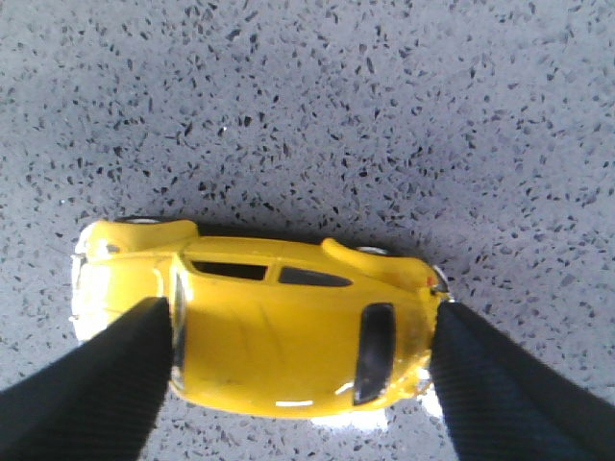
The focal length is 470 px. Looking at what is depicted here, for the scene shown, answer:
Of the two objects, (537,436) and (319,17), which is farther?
(319,17)

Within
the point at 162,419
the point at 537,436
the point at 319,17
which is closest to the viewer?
the point at 537,436

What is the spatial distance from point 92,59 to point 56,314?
81mm

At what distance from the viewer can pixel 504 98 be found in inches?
5.40

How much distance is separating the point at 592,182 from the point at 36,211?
0.553ft

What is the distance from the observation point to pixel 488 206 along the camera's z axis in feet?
0.465

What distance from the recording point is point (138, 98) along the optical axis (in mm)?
143

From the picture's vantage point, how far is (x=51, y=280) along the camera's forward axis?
15.3 cm

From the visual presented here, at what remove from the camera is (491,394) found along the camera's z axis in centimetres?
8.6

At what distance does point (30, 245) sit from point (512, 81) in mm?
155

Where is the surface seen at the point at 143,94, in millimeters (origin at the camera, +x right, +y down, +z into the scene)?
(-48, -37, 143)

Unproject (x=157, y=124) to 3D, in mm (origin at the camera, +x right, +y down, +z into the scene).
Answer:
(-44, -29, 144)

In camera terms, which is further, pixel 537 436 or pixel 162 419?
pixel 162 419

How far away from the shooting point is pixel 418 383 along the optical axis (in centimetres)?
11.6

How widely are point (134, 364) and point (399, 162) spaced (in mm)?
91

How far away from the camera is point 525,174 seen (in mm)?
140

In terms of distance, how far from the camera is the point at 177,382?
4.38 inches

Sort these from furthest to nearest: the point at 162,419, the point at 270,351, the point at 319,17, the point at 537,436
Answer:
1. the point at 162,419
2. the point at 319,17
3. the point at 270,351
4. the point at 537,436

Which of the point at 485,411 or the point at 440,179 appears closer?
the point at 485,411

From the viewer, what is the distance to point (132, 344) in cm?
9.0

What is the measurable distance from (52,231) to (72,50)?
2.20 inches

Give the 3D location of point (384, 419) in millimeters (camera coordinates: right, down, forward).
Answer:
(26, 64, 153)

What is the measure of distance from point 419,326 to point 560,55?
0.288 ft
